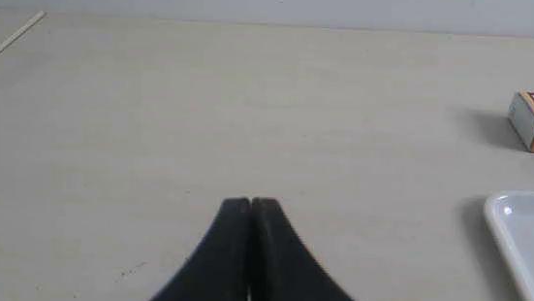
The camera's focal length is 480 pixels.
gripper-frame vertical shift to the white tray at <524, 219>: down by 13.6 cm
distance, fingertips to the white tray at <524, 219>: 32.3 cm
